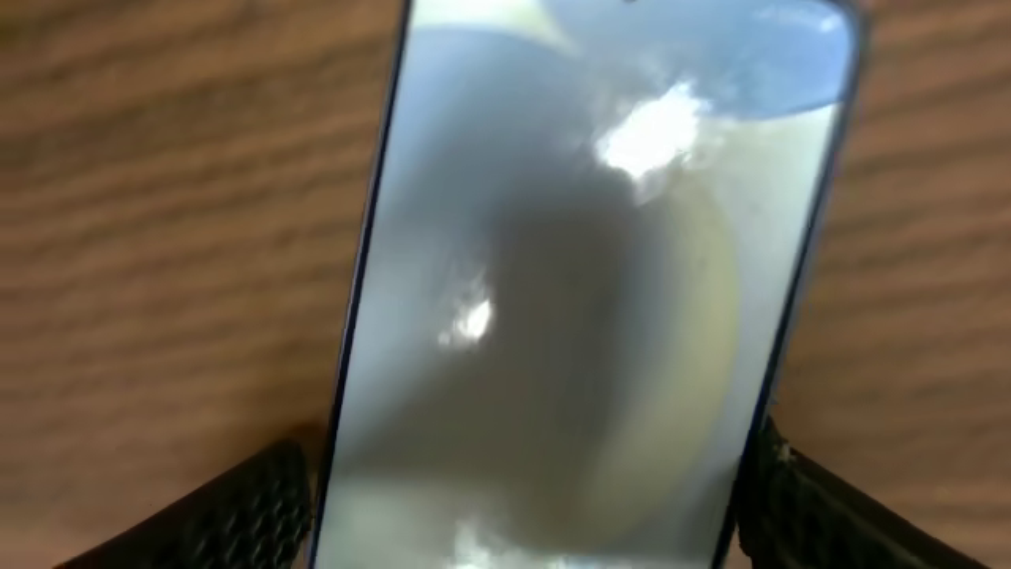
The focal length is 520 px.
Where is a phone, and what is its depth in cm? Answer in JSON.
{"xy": [569, 285], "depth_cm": 9.0}
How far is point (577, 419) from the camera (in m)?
0.091
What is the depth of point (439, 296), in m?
0.090
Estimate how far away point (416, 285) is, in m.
0.090
